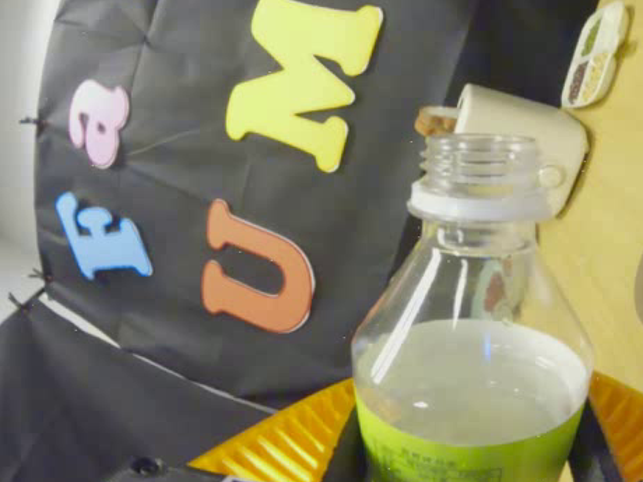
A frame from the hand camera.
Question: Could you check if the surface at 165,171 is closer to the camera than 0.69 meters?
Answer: No.

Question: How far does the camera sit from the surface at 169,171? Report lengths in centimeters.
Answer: About 103.5 centimeters.

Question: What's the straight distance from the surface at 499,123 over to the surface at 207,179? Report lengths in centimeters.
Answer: Looks like 72.0 centimeters.

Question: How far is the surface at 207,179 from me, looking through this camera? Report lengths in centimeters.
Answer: About 100.6 centimeters from the camera.

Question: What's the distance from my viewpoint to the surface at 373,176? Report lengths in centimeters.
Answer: It's about 85.5 centimeters away.

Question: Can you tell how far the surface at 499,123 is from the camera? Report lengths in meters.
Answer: Roughly 0.453 meters from the viewpoint.

